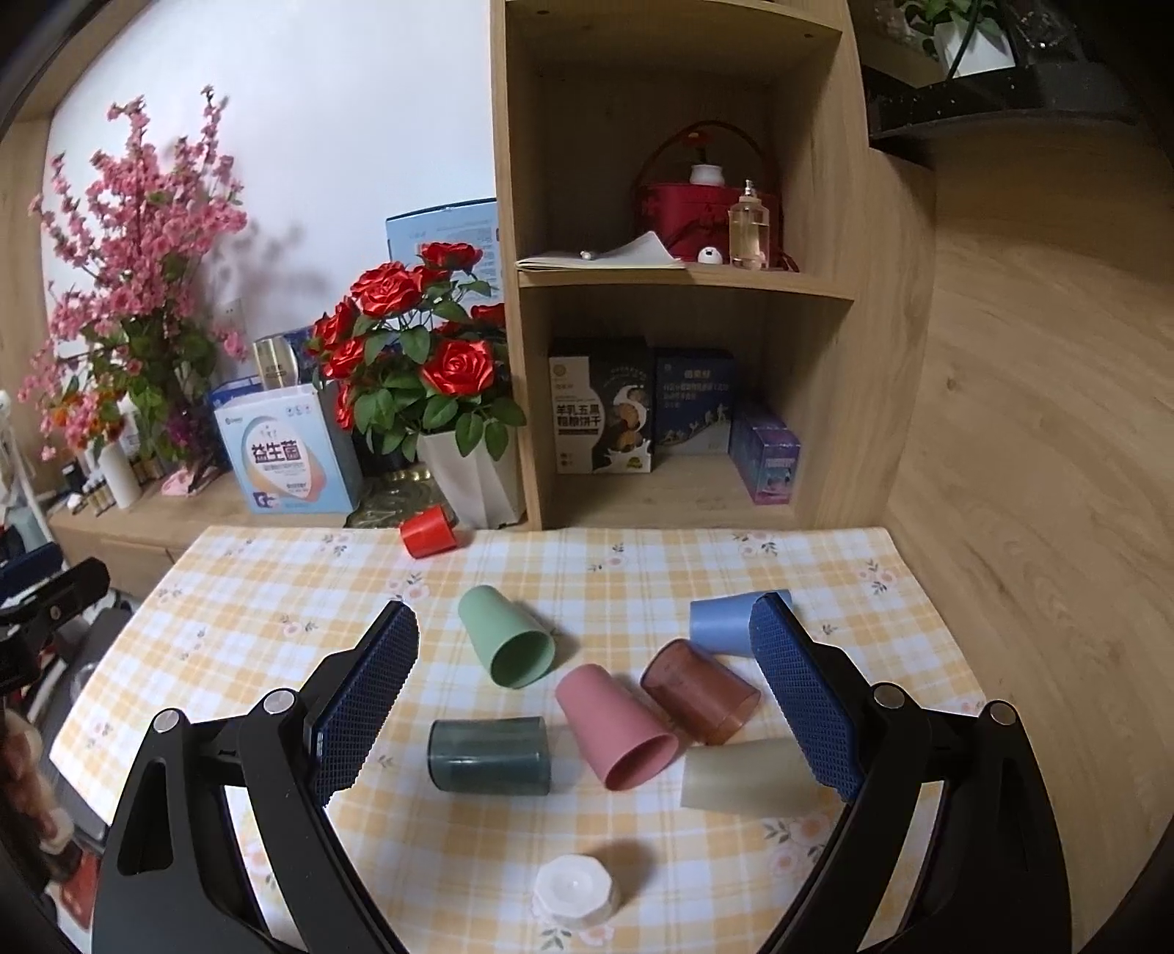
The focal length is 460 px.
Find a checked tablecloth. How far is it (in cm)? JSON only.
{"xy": [660, 572], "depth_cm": 55.6}
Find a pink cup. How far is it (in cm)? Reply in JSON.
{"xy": [612, 725], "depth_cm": 30.9}
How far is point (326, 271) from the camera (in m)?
0.787
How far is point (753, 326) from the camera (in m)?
0.794
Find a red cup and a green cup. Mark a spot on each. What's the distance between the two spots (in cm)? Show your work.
Red cup: pixel (429, 531), depth ≈ 57.7 cm
Green cup: pixel (506, 638), depth ≈ 38.5 cm
Gap across the image ≈ 15.3 cm
Depth gap = 57.7 - 38.5 = 19.2 cm
Distance = sqrt(gap across the image^2 + depth gap^2) = sqrt(15.3^2 + 19.2^2) = 24.6 cm
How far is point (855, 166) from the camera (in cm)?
36.5
